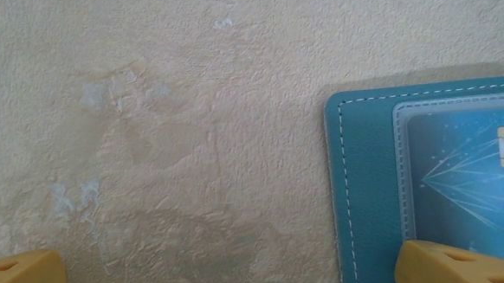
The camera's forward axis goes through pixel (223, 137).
> hey, could you tell me where the wallet is compared to the gripper's fingertips? i'd like x, y, z in millimeters, with the camera's axes being x right, y down, z forward.
[52, -30, -2]
> Could you estimate how far the blue credit card is from the gripper's fingertips in each direction? Please give signed x, y, z in millimeters, where the axes are x right, y down, z forward.
[61, -32, -3]
